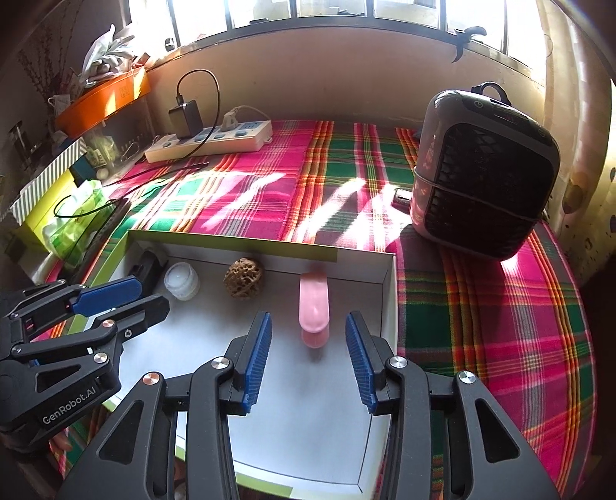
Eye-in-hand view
- If the screen darkens row by row starting at the top, which of the power strip or the pink clip goes dark first?
= the power strip
- Would it be correct to say the power strip sits farther from the lens than the pink clip?
= yes
